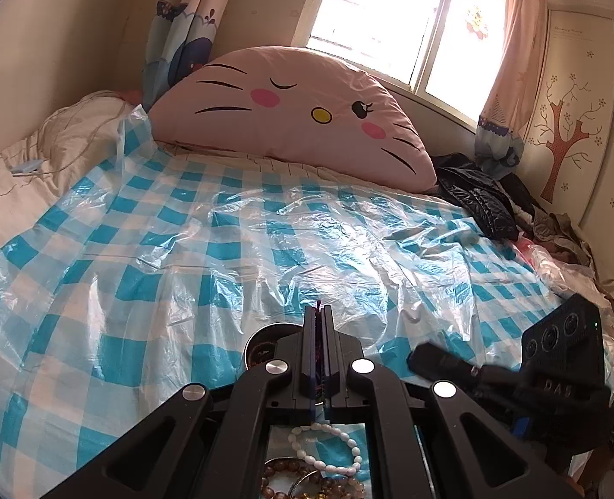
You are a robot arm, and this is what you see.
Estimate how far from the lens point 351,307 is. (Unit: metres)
0.372
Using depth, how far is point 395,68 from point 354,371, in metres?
1.566
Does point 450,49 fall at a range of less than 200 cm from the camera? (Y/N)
Y
